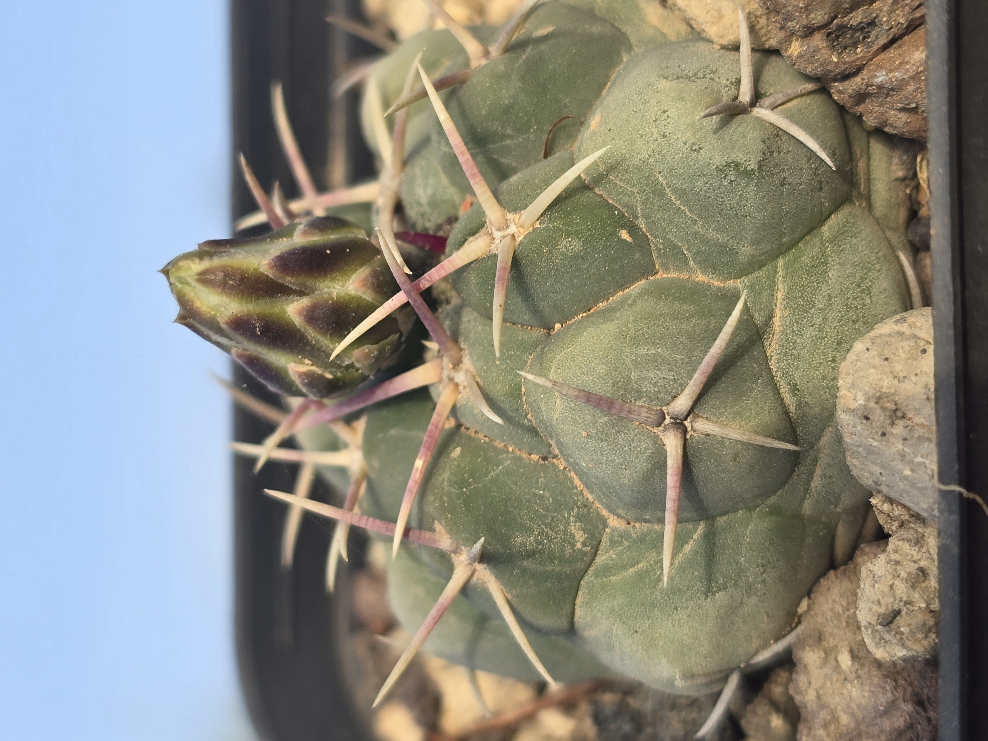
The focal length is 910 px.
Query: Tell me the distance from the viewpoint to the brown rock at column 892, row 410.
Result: Maybe 2.7 inches.
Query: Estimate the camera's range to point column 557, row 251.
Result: It's about 3.0 inches away.
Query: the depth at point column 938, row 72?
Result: 2.6 inches from the camera.
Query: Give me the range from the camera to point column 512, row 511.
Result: Point column 512, row 511 sits about 3.3 inches away.
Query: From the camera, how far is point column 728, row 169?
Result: About 2.8 inches.
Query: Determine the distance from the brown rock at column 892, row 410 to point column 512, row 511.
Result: I'd say 1.3 inches.
